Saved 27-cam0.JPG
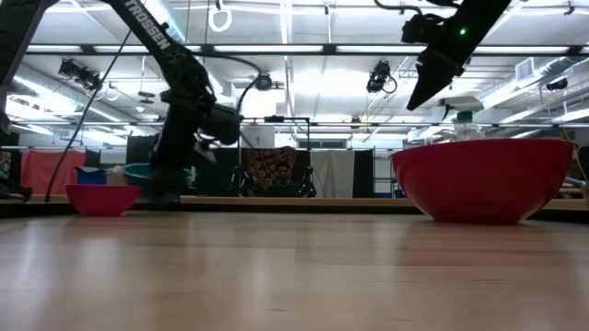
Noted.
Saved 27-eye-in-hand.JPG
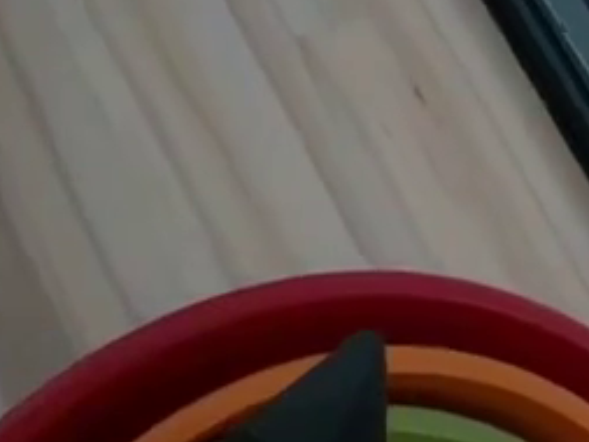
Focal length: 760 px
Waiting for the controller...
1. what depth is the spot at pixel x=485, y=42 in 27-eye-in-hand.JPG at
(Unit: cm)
37.4 cm or so.
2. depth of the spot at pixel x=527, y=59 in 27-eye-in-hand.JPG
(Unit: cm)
Its depth is about 36.9 cm.
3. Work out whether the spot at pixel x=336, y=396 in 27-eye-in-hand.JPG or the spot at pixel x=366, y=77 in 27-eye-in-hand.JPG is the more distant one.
The spot at pixel x=366, y=77 in 27-eye-in-hand.JPG is the more distant one.
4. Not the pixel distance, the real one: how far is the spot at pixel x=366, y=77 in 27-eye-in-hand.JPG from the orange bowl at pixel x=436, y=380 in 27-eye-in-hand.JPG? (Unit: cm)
Close to 18.7 cm.
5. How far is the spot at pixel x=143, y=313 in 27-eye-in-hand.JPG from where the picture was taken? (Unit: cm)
The depth is 28.9 cm.
